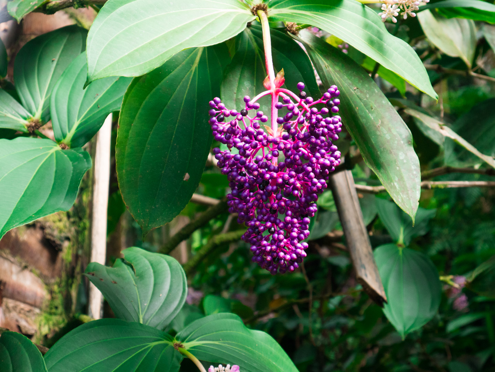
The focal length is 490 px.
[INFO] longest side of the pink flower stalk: 34 centimetres.
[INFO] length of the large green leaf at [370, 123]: 28 centimetres.
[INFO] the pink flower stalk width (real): 15 centimetres.
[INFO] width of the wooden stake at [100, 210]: 3 centimetres.
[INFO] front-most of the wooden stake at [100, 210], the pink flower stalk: The pink flower stalk.
